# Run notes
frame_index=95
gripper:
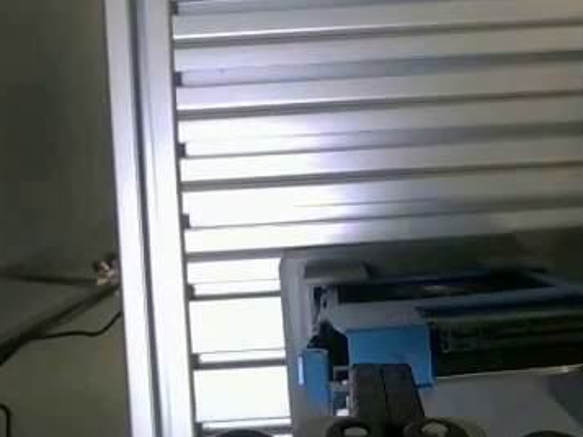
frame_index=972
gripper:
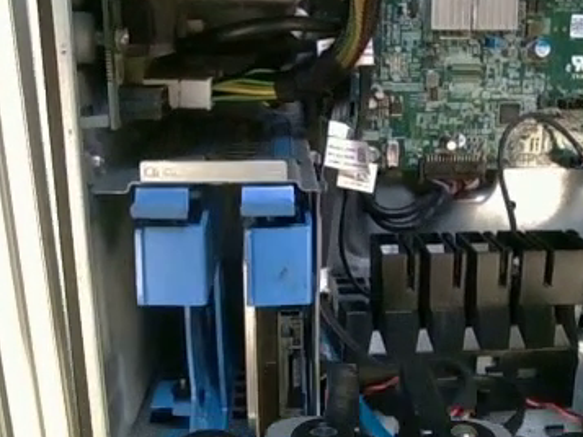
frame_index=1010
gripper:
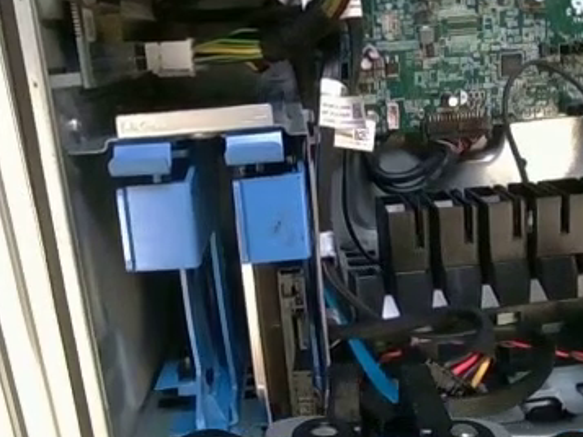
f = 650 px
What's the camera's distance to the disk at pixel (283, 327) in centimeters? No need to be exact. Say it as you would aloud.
Twenty-one centimetres

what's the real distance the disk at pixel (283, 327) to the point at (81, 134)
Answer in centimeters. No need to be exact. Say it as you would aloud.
Nine centimetres

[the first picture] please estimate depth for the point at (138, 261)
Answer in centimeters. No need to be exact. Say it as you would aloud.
Thirty-seven centimetres

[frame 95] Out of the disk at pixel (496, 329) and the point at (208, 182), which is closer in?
The disk at pixel (496, 329)

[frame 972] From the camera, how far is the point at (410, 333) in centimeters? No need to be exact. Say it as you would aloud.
Twenty-eight centimetres

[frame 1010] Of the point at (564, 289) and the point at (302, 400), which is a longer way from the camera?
The point at (564, 289)

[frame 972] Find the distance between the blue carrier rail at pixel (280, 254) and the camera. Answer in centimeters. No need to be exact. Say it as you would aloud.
Twenty-one centimetres

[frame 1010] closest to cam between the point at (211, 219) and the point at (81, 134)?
The point at (81, 134)

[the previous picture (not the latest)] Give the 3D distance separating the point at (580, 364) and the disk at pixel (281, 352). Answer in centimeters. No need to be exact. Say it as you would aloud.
Fifteen centimetres

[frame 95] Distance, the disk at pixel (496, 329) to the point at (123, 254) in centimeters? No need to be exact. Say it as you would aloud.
Twenty-three centimetres

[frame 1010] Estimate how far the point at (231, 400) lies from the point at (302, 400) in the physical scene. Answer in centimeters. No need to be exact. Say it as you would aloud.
Four centimetres

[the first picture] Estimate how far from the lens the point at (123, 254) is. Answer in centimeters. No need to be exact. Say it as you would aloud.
Thirty-seven centimetres

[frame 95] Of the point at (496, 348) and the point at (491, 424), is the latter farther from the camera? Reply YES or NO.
YES

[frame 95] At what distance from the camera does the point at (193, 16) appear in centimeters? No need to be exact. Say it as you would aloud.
Thirty-six centimetres

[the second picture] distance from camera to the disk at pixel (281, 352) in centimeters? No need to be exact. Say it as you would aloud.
Twenty-two centimetres

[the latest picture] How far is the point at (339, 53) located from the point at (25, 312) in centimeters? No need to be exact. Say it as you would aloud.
Twenty-four centimetres

